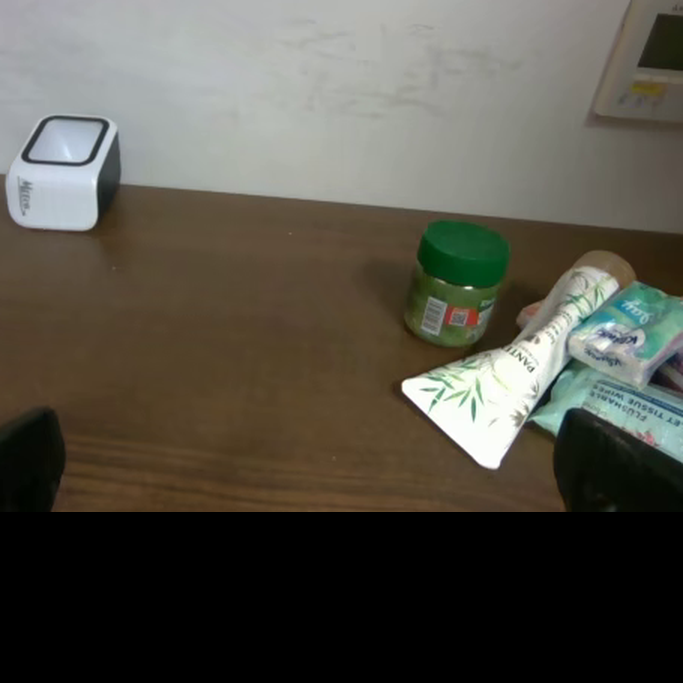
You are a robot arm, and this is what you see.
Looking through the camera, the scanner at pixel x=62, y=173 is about 45.8 cm away.
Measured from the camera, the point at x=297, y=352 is 37.3 cm away.
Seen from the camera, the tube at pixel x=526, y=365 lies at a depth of 32.5 cm.
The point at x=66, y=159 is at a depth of 48.3 cm.
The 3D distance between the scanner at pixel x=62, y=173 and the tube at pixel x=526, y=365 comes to 44.3 cm.
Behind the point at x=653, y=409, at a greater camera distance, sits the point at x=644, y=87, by 27.1 cm.
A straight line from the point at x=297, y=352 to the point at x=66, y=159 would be 32.5 cm long.
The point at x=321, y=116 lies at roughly 58.6 cm from the camera.
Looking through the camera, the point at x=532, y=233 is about 62.5 cm away.
